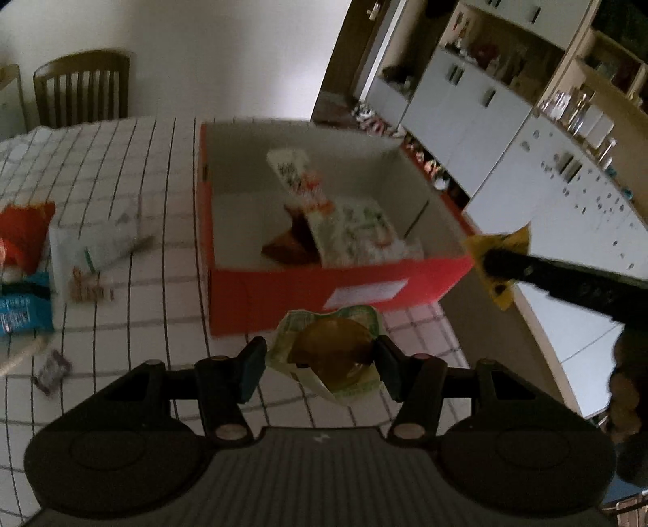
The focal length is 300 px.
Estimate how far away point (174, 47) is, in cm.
76.7
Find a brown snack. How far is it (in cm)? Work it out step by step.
Pixel: (334, 346)
Edges: (304, 329), (363, 370)
Apparent span = √((363 − 304)² + (370 − 329)²) = 72 px
Real span ≈ 3.4 cm
Distance from the camera = focal length × real span / apparent span = 300 × 3.4 / 72 = 14.2 cm
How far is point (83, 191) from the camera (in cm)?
31.3
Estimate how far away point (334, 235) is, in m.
0.307
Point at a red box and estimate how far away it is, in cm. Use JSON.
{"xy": [239, 193], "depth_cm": 38.8}
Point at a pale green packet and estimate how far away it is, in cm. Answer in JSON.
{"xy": [288, 330], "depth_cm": 14.7}
